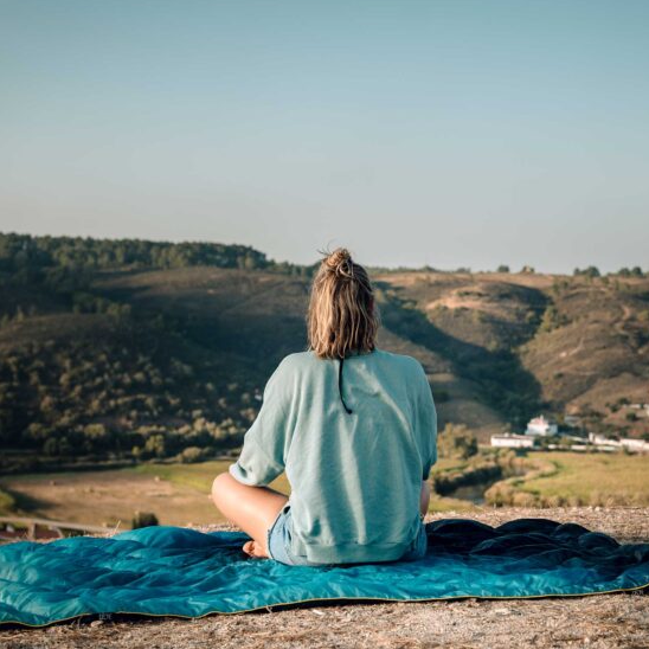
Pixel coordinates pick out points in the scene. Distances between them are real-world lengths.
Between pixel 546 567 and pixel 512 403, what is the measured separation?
162 feet

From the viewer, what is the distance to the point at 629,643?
3241mm

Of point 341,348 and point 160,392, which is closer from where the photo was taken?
point 341,348

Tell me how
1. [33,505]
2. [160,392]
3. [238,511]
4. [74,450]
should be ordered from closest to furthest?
[238,511] → [33,505] → [74,450] → [160,392]

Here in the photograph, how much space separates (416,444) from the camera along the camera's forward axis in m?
3.94

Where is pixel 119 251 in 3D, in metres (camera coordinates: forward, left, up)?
(70.28, 17.25, 6.11)

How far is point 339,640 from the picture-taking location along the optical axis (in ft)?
11.0

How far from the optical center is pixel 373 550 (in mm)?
4046

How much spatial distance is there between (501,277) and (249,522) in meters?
71.5

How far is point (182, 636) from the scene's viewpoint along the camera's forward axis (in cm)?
347

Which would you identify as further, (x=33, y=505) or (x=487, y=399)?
(x=487, y=399)

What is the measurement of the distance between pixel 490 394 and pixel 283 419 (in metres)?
52.4

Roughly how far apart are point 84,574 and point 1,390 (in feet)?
153

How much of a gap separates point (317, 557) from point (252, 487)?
1.58 ft

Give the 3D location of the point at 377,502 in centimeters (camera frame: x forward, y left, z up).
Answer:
(387, -24, -83)

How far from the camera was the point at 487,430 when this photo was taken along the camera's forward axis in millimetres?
48641

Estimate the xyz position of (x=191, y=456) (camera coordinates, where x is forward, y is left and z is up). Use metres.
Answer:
(42.44, 6.76, -6.70)

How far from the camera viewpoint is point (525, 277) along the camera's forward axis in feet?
242

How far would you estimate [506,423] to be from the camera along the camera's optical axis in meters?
49.6

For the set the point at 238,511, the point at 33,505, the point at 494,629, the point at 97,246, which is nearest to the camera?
the point at 494,629

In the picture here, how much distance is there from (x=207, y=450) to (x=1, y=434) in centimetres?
1143

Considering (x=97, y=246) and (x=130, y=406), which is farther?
(x=97, y=246)

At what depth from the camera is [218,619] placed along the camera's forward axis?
146 inches
